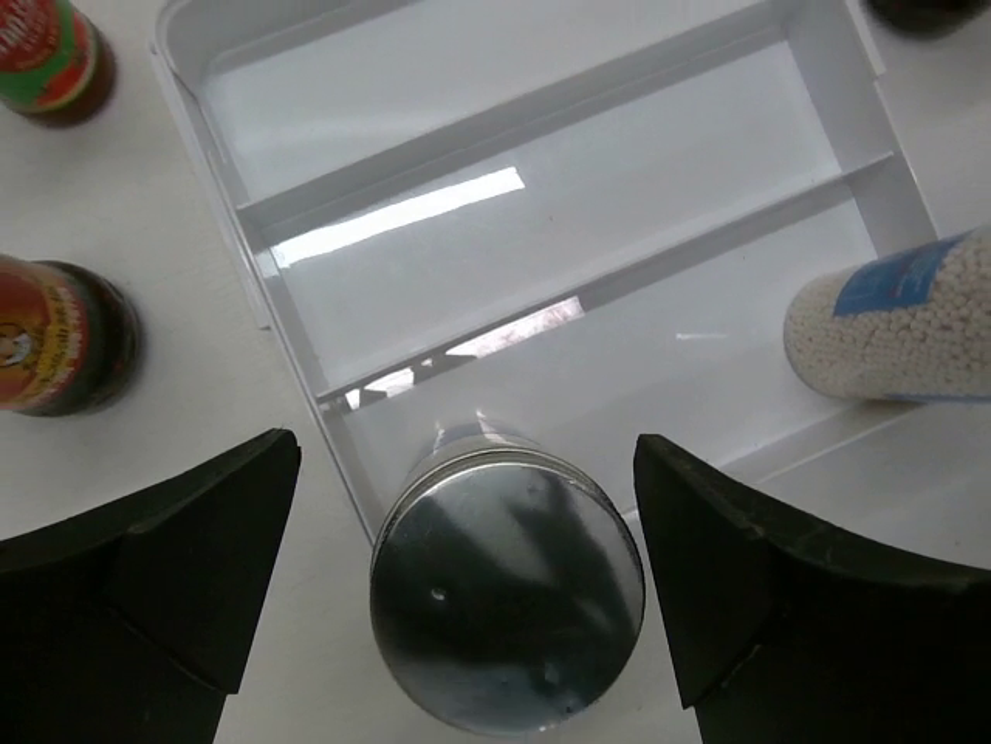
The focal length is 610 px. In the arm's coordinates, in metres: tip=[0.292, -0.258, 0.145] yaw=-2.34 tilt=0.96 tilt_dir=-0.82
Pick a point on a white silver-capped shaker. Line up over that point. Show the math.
White silver-capped shaker: at (508, 582)
Where the gripper would land: (461, 446)
Offset right in the image ≈ 0.008 m
Offset up in the image ≈ -0.026 m
Image right, in the arm's axes = (cos(yaw), sin(yaw)) = (cos(-2.34), sin(-2.34)) = (-0.696, -0.718)
Image up, in the arm's axes = (-sin(yaw), cos(yaw)) = (0.718, -0.696)
Move = offset right × image right + offset up × image up = 0.008 × (-0.696, -0.718) + (-0.026) × (0.718, -0.696) = (-0.024, 0.012) m
Target = tip + move = (0.292, -0.258) + (-0.024, 0.012) = (0.268, -0.246) m
Length of the move = √((-0.024)² + 0.012²) = 0.027 m
Lined up already (within 0.02 m)? 0.027 ≥ 0.02, so no
